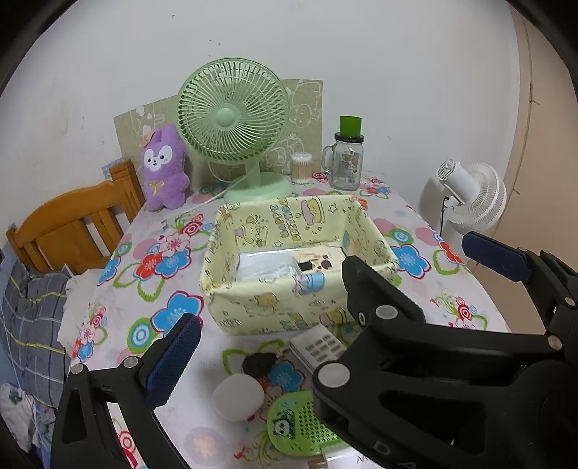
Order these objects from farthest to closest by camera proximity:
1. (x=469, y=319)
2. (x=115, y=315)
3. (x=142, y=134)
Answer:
(x=142, y=134)
(x=115, y=315)
(x=469, y=319)

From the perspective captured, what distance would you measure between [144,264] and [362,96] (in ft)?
2.312

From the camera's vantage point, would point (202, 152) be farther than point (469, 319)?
Yes

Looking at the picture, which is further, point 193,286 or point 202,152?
point 202,152

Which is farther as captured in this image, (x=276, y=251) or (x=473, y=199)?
(x=473, y=199)

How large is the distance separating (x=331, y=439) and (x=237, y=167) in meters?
0.638

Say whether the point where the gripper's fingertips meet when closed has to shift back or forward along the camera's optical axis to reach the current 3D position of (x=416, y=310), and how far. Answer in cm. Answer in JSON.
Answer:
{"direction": "back", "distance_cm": 6.8}

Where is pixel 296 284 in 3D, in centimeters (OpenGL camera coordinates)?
(0.5, -2.9, -19.8)

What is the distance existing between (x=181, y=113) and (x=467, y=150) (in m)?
1.047

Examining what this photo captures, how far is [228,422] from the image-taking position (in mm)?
176

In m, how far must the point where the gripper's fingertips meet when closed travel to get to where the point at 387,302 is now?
0.069

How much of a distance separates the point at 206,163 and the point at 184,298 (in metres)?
0.423

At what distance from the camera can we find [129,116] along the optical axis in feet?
1.342

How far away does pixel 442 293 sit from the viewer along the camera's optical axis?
0.949 feet

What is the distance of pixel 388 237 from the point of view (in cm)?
39.6

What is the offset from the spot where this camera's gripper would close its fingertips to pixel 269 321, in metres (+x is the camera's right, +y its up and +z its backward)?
(-0.024, -0.043, -0.108)

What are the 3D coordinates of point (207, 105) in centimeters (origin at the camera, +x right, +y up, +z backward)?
(-14.4, 25.4, -30.4)

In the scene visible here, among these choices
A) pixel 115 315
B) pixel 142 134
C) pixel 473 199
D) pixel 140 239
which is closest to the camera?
pixel 115 315

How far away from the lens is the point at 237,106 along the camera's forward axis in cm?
30.8

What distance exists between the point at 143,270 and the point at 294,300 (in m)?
0.311

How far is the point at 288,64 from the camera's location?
1.403 feet

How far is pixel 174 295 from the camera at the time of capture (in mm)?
307

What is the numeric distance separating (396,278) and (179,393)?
34.2 centimetres

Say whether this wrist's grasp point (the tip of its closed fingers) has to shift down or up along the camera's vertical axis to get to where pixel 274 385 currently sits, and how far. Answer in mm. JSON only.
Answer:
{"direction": "down", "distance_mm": 111}

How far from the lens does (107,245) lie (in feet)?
2.005

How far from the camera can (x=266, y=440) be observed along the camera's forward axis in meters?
0.162

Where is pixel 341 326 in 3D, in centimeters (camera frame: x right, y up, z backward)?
(6.3, -9.4, -26.5)
